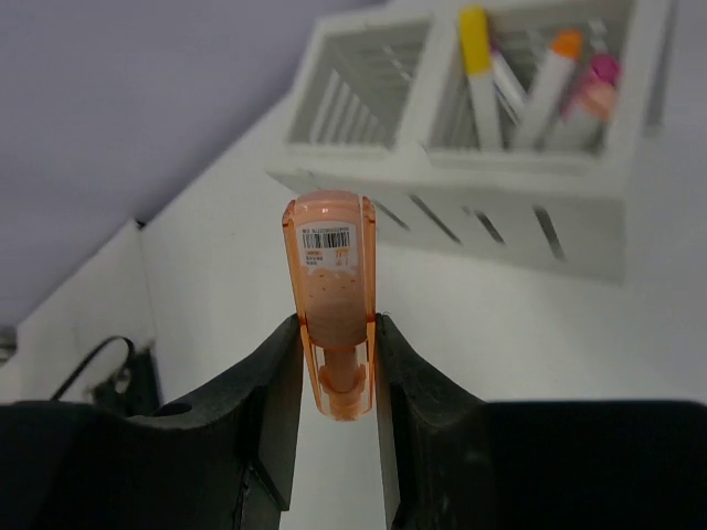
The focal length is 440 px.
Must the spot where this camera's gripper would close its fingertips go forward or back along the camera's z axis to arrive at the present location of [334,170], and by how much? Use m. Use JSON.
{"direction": "forward", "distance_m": 0.085}

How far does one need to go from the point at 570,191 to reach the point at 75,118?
46.3 centimetres

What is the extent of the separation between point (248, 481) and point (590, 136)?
0.585ft

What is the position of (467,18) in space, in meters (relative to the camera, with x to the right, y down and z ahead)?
(0.053, -0.118, 0.205)

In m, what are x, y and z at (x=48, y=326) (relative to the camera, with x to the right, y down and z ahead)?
(-0.423, 0.080, 0.594)

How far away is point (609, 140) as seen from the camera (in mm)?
163

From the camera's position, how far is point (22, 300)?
1.968ft

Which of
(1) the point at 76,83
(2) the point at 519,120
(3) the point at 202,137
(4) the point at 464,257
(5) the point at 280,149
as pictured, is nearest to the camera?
(2) the point at 519,120

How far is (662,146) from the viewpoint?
269 mm

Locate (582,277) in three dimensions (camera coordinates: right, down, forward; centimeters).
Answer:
(13.8, 0.6, 26.5)

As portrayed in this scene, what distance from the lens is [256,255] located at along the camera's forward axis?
424 mm

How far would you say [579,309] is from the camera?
0.266 m

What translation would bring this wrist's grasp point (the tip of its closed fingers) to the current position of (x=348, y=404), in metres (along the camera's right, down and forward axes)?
(0.003, 0.028, 0.002)

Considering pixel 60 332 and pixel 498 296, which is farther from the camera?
pixel 60 332

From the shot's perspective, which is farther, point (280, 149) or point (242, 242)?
point (242, 242)

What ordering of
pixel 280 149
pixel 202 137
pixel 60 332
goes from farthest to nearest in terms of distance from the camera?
pixel 60 332, pixel 202 137, pixel 280 149

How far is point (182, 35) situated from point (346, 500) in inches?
16.63

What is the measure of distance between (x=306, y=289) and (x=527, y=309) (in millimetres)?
196

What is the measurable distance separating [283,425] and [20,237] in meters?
0.575

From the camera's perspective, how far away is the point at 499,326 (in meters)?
0.288

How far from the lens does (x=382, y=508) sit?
0.954 ft

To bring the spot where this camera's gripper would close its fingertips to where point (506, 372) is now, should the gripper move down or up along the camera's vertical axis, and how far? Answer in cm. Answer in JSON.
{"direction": "down", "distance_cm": 4.7}

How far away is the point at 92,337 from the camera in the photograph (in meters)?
0.529

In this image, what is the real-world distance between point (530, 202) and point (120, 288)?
49.9 centimetres

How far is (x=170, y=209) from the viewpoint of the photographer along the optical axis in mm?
526

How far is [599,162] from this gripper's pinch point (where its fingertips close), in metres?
0.115

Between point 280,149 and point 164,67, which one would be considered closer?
point 280,149
